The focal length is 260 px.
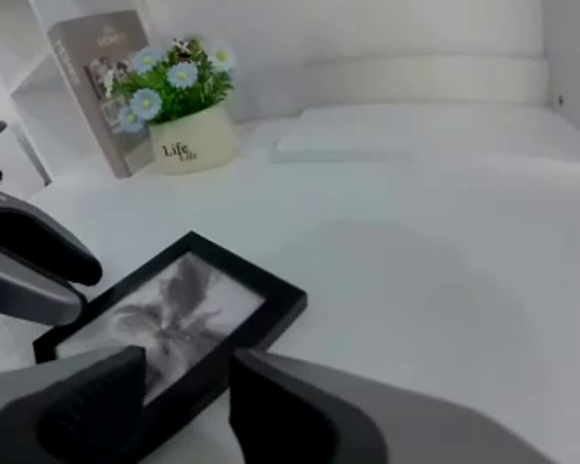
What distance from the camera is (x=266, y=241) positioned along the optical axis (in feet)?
0.72

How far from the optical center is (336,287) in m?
0.18

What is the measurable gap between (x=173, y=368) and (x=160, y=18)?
62.6 centimetres

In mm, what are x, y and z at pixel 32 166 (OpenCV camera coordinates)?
(-959, -258, 673)

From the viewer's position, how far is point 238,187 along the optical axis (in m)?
0.30

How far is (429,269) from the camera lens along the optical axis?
181mm

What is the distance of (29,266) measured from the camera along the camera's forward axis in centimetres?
10.4

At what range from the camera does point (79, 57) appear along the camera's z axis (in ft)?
0.86

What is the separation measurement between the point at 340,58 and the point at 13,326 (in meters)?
0.58

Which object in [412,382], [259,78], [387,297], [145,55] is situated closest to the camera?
[412,382]

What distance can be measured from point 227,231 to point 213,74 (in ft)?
0.68

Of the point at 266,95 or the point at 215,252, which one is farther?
the point at 266,95

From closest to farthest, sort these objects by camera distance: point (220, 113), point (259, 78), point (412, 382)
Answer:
point (412, 382) → point (220, 113) → point (259, 78)

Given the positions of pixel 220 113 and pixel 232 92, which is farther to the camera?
pixel 232 92

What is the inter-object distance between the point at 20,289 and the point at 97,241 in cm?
16.6

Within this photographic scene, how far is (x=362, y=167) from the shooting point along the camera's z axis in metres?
0.29

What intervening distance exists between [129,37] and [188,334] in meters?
0.49

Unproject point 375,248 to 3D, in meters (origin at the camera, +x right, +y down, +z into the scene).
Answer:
(0.061, 0.012, 0.201)

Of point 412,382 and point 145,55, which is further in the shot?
point 145,55

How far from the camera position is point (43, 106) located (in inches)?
15.70

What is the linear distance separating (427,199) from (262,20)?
1.327ft

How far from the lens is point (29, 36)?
1.066 ft

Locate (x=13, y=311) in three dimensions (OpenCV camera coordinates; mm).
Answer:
(-154, 52, 95)
